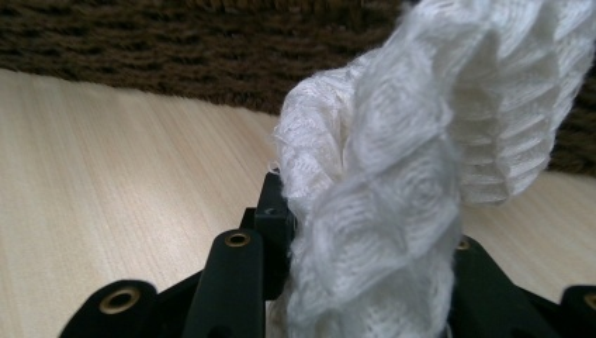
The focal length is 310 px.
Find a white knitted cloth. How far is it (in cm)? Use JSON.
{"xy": [470, 79], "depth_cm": 5.9}
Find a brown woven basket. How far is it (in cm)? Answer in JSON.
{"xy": [227, 52], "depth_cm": 12.7}
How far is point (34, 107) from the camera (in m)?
0.16
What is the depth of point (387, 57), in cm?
6.0
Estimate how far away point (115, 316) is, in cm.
5.5
